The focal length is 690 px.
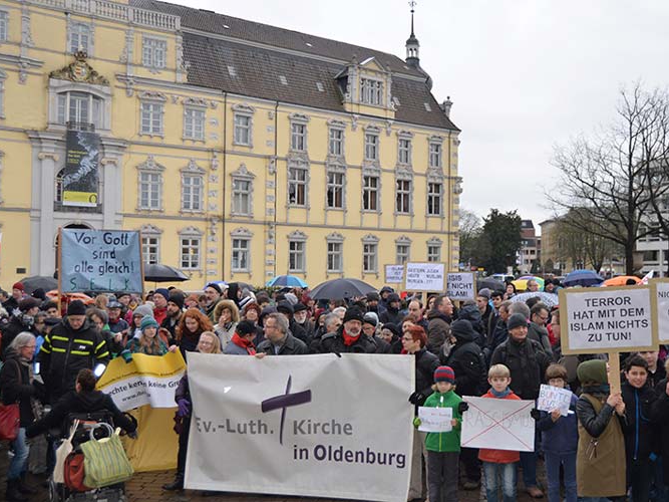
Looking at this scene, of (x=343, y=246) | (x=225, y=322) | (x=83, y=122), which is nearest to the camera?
(x=225, y=322)

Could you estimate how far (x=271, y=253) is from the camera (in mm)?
38214

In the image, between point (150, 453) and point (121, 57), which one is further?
point (121, 57)

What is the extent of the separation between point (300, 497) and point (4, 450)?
4786 millimetres

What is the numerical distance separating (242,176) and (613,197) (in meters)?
20.8

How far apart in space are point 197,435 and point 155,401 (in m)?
0.90

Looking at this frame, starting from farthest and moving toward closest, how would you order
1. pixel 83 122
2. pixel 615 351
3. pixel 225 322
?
pixel 83 122, pixel 225 322, pixel 615 351

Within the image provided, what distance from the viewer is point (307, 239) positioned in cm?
3976

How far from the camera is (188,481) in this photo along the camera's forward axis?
24.1 ft

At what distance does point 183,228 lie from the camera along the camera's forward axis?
117 ft

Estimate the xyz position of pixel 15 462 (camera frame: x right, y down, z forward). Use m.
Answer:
(-3.43, 2.27, 7.46)

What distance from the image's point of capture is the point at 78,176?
32625mm

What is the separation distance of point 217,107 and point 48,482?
30.7 meters

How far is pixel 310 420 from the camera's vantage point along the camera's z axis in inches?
283

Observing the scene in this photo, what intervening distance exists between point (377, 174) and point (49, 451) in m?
35.7

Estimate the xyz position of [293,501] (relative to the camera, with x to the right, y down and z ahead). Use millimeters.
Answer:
(-431, 2626, 7219)

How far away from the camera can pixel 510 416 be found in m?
6.39

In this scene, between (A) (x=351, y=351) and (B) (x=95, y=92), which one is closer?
(A) (x=351, y=351)

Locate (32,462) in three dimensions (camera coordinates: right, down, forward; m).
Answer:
(-3.85, 2.69, 8.84)

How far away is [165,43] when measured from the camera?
35.2m

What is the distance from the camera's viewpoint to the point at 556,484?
654cm

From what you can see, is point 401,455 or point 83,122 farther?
point 83,122

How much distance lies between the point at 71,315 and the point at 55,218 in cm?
2674
